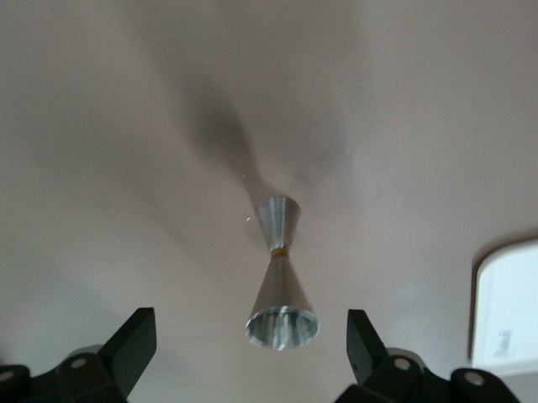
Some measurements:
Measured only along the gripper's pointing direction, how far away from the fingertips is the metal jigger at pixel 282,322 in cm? Approximately 6 cm
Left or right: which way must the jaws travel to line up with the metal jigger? Right
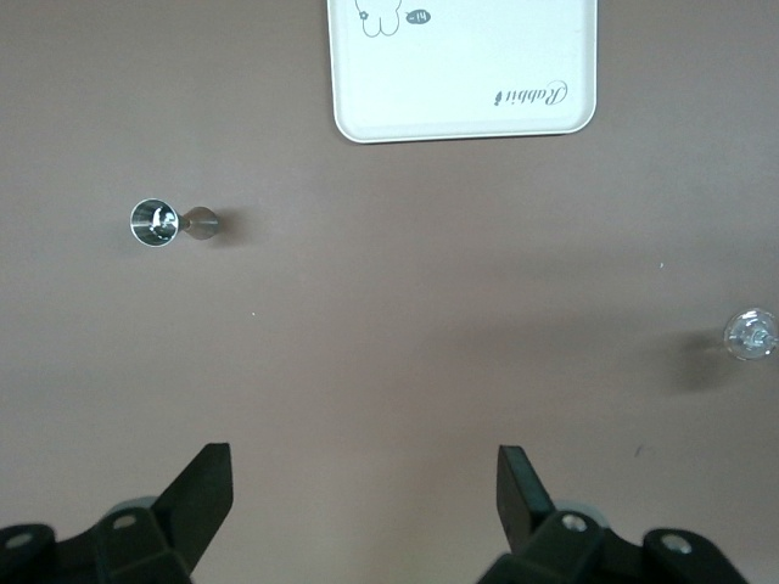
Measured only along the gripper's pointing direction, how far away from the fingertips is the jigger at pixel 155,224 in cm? Approximately 32 cm
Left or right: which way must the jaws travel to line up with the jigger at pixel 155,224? Left
